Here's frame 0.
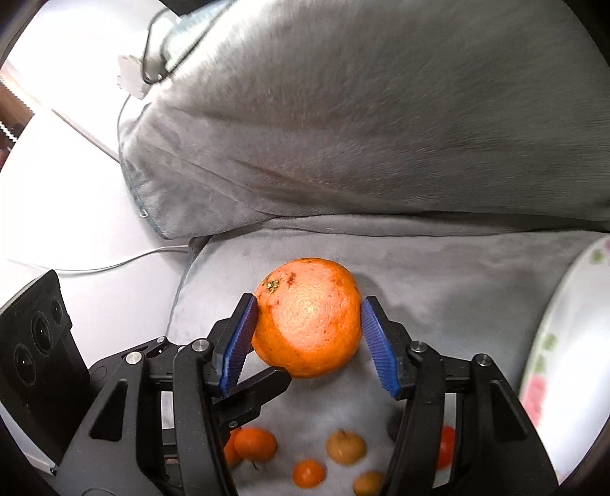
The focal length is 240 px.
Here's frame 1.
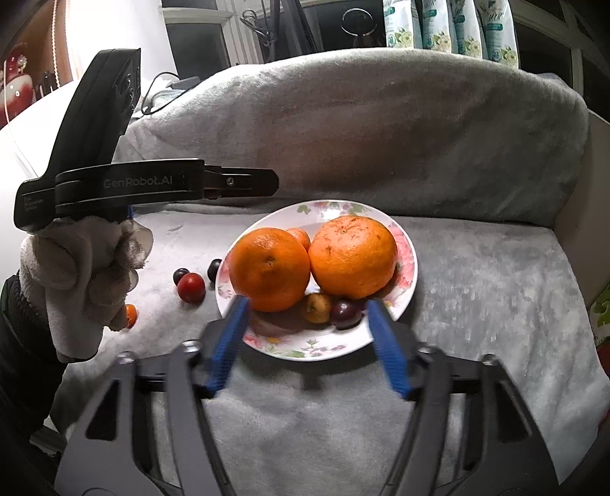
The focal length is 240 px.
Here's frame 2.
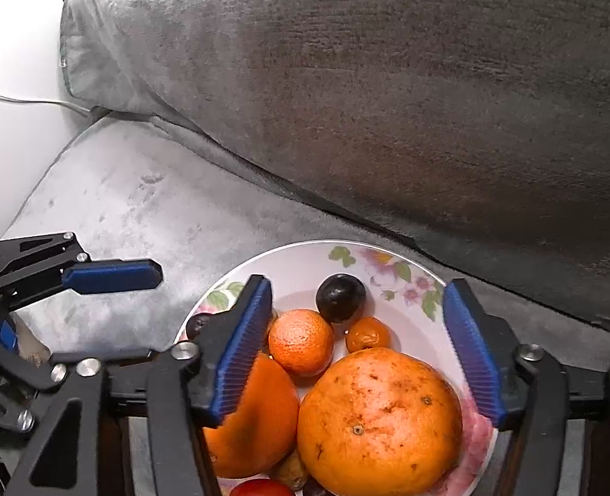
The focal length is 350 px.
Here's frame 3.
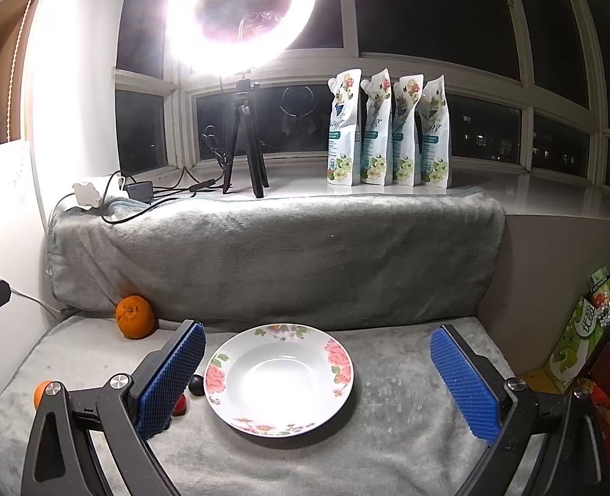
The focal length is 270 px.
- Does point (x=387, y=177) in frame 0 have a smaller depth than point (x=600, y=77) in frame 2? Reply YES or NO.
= NO.
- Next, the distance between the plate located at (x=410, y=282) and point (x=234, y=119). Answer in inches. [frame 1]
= 9.8
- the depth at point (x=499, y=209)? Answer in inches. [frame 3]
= 12.9
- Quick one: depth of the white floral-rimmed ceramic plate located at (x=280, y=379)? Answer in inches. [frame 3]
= 12.5
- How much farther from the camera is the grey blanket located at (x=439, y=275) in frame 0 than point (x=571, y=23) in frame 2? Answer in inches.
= 3.7
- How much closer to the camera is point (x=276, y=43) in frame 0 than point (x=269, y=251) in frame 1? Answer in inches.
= 3.3
